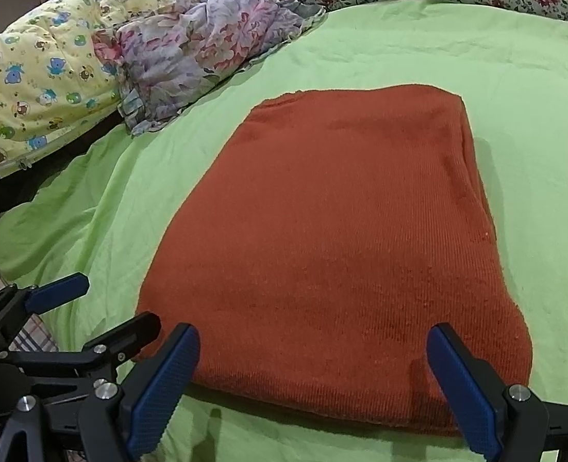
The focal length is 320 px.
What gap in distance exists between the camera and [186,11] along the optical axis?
482mm

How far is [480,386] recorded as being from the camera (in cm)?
6.6

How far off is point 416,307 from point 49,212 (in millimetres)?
506

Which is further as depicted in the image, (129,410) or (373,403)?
(373,403)

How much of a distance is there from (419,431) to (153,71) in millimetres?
591

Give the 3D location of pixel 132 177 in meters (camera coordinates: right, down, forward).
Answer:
(-0.214, -0.076, 0.412)

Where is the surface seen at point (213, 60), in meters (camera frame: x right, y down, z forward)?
(-0.128, -0.297, 0.493)

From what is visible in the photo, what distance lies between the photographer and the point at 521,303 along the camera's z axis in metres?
0.143

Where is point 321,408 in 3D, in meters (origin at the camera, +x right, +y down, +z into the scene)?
(0.015, 0.079, 0.127)

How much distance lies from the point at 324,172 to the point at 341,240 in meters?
0.068

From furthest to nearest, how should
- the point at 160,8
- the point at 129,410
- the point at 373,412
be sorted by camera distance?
the point at 160,8, the point at 373,412, the point at 129,410

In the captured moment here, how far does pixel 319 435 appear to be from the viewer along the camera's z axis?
0.456 ft

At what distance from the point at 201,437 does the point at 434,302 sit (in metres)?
0.154

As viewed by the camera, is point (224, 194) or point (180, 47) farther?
point (180, 47)

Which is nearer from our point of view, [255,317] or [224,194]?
[255,317]

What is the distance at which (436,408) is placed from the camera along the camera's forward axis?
0.345ft

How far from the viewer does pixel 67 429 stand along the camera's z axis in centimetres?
5.7

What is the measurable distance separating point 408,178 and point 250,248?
10.5 centimetres

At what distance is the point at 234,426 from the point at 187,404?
3.8 cm

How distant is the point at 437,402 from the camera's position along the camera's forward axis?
106 millimetres

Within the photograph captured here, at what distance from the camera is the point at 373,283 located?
0.146 m

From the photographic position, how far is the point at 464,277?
126 mm

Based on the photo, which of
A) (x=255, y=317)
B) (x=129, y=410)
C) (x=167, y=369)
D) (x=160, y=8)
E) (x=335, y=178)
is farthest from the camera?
(x=160, y=8)
